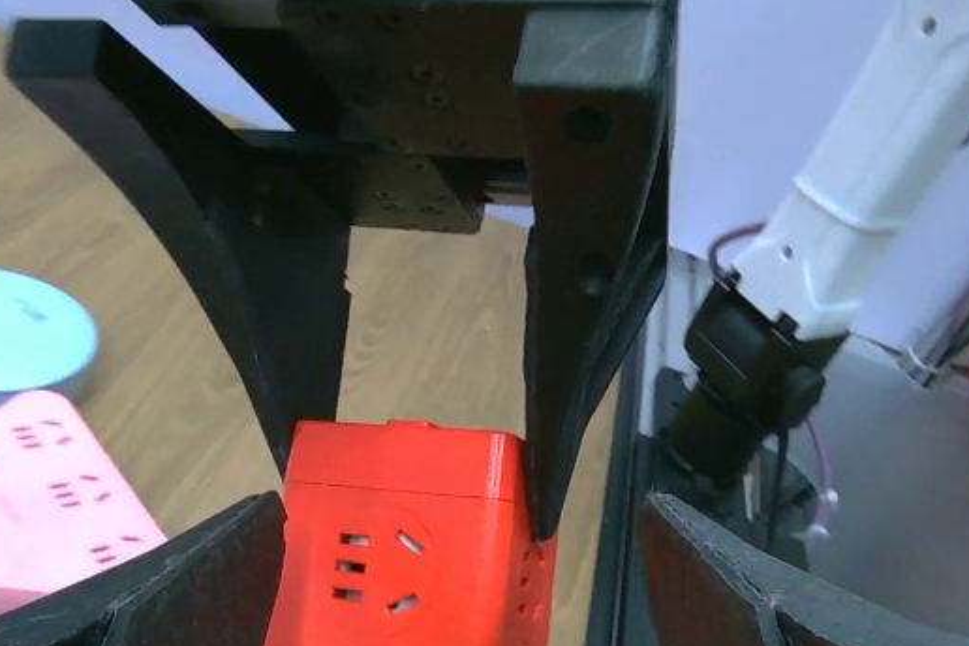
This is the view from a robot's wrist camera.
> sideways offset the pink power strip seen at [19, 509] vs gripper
Left: 199 mm
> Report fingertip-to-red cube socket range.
26 mm
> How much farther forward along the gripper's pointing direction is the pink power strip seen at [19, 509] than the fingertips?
91 mm
